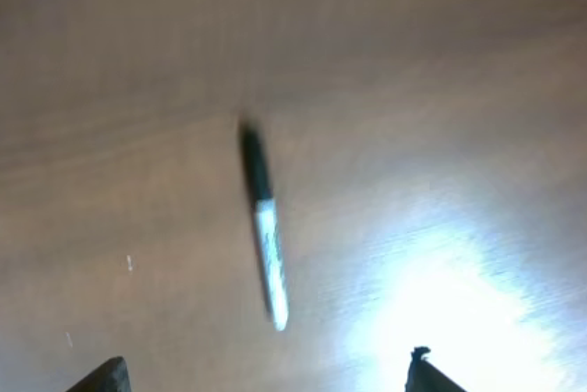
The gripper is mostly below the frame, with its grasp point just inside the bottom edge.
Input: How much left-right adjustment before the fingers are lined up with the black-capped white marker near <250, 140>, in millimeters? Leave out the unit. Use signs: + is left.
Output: +14
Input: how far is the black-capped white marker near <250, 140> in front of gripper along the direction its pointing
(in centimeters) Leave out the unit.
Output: 21
